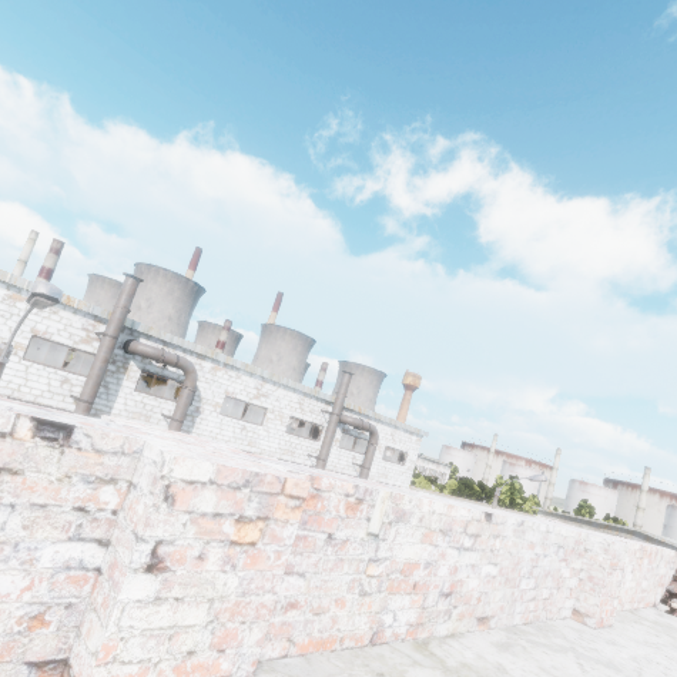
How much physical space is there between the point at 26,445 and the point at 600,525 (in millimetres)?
48069

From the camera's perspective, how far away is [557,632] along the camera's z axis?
367 cm

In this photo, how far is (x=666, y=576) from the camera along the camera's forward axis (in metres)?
6.75

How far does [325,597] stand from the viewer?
6.87ft

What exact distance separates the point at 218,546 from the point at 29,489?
1.95 feet

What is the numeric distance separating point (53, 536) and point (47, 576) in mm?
121

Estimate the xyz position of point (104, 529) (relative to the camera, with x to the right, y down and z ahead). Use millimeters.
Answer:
(-756, 621, 1418)

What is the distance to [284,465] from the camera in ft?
6.76

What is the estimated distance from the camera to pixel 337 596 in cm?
214

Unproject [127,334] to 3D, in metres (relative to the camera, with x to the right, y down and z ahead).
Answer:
(-9.38, -0.11, 19.96)

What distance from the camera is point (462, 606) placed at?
293 cm

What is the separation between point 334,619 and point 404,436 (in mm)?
32231

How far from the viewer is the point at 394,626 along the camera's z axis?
2.45 metres

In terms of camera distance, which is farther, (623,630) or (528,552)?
(623,630)

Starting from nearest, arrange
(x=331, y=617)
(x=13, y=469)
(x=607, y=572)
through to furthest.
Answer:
1. (x=13, y=469)
2. (x=331, y=617)
3. (x=607, y=572)

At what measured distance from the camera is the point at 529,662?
281 centimetres

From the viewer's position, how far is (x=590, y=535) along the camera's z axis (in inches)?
173

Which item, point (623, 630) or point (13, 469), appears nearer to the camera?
point (13, 469)

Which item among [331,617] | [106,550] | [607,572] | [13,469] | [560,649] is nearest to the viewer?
[13,469]

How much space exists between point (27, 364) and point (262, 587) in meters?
19.8

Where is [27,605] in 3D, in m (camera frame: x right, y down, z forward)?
(-0.92, 0.79, 1.28)

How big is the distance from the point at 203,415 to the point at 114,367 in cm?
493

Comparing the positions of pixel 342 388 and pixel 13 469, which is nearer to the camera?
pixel 13 469
